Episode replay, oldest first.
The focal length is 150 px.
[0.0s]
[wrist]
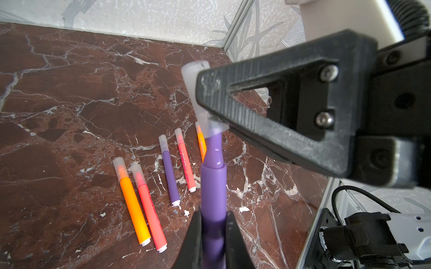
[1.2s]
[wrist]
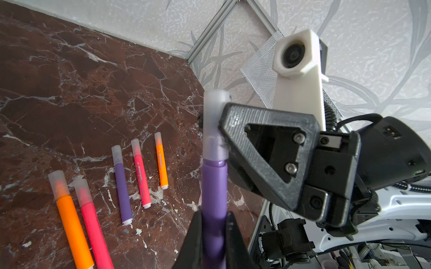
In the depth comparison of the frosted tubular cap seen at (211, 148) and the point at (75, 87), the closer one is the frosted tubular cap seen at (211, 148).
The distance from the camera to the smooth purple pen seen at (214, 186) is 7.7 centimetres.
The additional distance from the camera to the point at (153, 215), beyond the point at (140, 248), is 3.9 centimetres.
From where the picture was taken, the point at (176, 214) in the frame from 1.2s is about 32.4 centimetres away.
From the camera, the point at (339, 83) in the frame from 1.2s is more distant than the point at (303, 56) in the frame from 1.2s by 42.4 centimetres.
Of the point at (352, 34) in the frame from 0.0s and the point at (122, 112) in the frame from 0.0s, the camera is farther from the point at (122, 112) in the frame from 0.0s.
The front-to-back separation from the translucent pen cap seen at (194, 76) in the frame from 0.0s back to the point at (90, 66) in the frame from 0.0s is 26.5 centimetres.
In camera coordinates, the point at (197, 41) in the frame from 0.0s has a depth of 67.3 centimetres.
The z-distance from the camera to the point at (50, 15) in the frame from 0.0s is 35.9 centimetres.
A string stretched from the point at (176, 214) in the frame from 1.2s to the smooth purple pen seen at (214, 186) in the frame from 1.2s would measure 29.4 centimetres.
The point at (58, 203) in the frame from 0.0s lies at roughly 20.6 centimetres from the camera.
